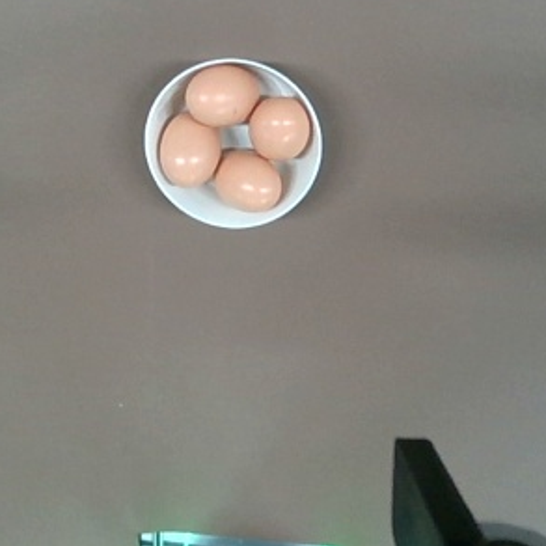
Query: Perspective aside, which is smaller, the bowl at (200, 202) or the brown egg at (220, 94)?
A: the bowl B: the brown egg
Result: B: the brown egg
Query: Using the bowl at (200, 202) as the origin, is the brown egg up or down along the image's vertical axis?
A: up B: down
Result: A: up
